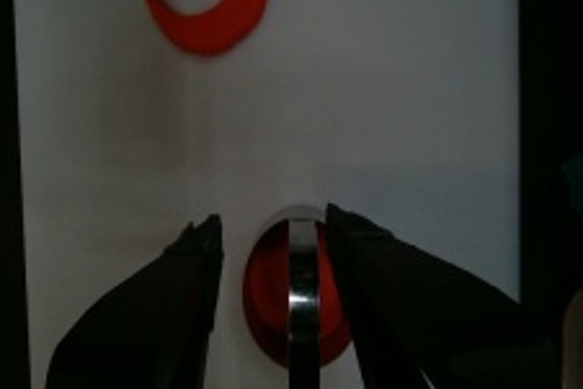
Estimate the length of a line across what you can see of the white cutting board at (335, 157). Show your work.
True span ≈ 25.2 cm
Opposite edges: (24, 157), (517, 157)
Apparent span = 517 - 24 = 493 px
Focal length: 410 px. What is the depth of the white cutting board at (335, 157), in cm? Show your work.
Depth = focal length × true span / apparent span = 410 × 25.2 / 493 = 21.0 cm
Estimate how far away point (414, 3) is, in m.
0.197
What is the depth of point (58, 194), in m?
0.212
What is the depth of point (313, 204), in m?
0.203
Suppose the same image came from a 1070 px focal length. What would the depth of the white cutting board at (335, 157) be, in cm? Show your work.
Depth = focal length × true span / apparent span = 1070 × 25.2 / 493 = 54.7 cm
